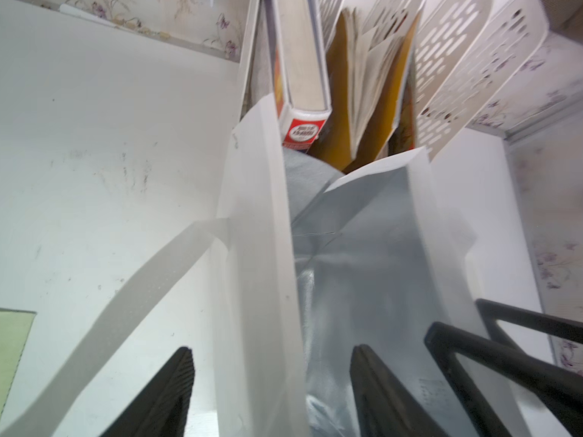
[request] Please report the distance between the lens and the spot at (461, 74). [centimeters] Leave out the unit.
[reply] 38.8
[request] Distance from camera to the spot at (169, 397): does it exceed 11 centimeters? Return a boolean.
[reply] False
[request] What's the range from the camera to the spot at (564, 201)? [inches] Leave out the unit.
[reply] 25.9
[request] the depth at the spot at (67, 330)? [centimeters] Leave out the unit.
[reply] 30.2
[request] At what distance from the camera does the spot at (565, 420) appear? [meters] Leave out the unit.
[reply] 0.107
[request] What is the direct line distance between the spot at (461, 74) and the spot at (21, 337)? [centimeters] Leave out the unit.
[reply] 66.8
